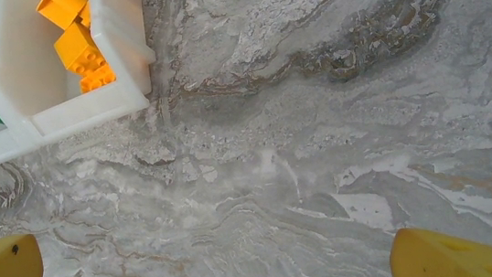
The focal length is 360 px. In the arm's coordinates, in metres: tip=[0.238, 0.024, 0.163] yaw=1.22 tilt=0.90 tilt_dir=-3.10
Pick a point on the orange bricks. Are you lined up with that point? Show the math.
Orange bricks: pixel (74, 41)
Spot straight below the gripper: (322, 247)
Gap right in the image ≈ -0.194 m
Gap up in the image ≈ 0.180 m
Image right, in the arm's axes = (cos(yaw), sin(yaw)) = (cos(1.22), sin(1.22)) = (0.344, 0.939)
Image up, in the arm's axes = (-sin(yaw), cos(yaw)) = (-0.939, 0.344)
Move = gap right * image right + gap up * image up = -0.194 * (0.344, 0.939) + 0.180 * (-0.939, 0.344) = (-0.236, -0.120) m
Target = tip + move = (0.238, 0.024) + (-0.236, -0.120) = (0.002, -0.096) m
Distance to move = sqrt((-0.236)^2 + (-0.120)^2) = 0.265 m
Lined up (within 0.02 m)? 0.265 >= 0.02, so no
